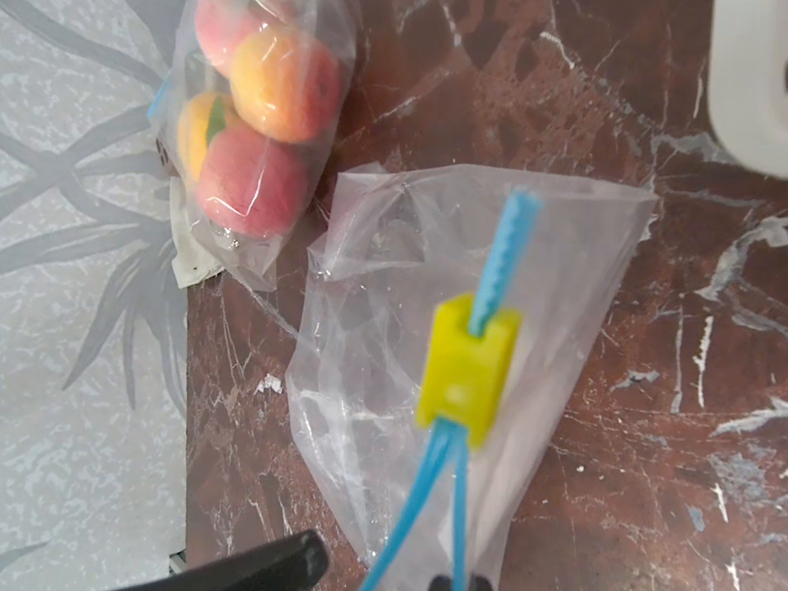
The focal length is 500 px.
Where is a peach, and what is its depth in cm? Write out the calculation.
Location: (252, 186)
Edge pixels: (228, 229), (275, 141)
Span in pixels = √((275 − 228)² + (229 − 141)²) = 100 px
Physical span ≈ 6.5 cm
Distance = focal length × physical span / span in pixels = 500 × 6.5 / 100 = 32.5 cm
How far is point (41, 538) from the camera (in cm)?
54.9
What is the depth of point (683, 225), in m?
0.193
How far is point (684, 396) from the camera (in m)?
0.193
